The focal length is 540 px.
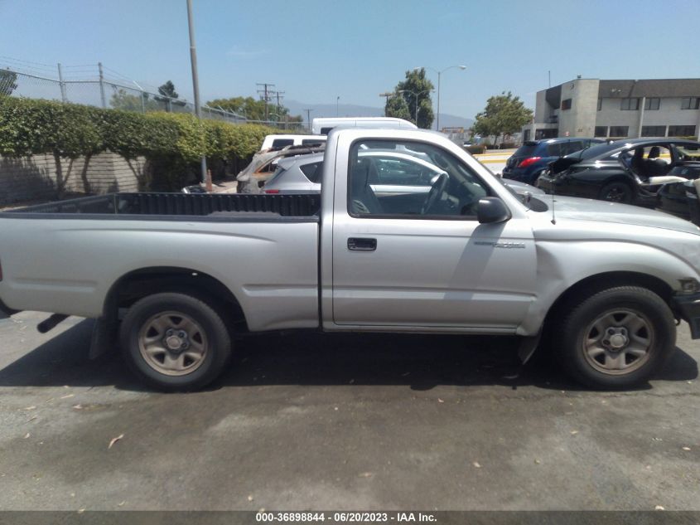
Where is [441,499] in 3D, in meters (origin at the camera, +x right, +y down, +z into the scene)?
(0.49, 1.27, 2.89)

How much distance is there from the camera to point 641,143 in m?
11.2

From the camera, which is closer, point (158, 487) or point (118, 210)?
point (158, 487)

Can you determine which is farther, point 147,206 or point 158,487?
point 147,206

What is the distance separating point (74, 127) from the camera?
12.8m

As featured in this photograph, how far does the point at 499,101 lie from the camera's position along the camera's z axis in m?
62.7

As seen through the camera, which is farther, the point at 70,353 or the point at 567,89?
the point at 567,89

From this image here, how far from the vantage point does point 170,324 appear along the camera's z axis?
406 cm

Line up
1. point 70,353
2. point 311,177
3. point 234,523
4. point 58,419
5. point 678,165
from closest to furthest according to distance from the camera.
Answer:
point 234,523 → point 58,419 → point 70,353 → point 311,177 → point 678,165

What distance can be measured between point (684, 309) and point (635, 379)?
624mm

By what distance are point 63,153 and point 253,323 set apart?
38.3 ft

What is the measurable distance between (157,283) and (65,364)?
56.2 inches

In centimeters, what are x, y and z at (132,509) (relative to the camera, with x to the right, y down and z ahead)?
(-115, 131, 285)

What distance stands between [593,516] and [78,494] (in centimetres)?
276

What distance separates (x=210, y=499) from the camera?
2.91 meters

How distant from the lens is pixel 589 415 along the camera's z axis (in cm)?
373

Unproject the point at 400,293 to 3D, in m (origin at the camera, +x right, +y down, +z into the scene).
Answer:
(0.37, 0.22, 3.89)

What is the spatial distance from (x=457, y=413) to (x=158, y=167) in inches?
701

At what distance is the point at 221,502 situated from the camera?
2.89 m

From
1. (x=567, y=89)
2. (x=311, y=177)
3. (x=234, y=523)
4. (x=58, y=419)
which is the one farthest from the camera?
(x=567, y=89)

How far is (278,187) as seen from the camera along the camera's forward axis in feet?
30.0

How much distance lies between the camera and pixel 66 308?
405 cm

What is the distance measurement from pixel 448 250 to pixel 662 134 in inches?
2672
